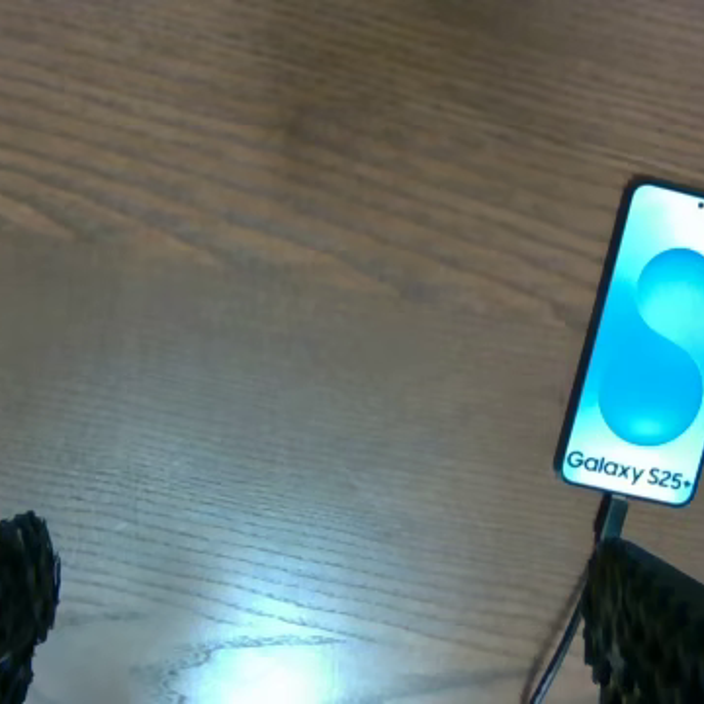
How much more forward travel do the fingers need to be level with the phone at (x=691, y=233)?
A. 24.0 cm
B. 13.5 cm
A.
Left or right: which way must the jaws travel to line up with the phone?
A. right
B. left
A.
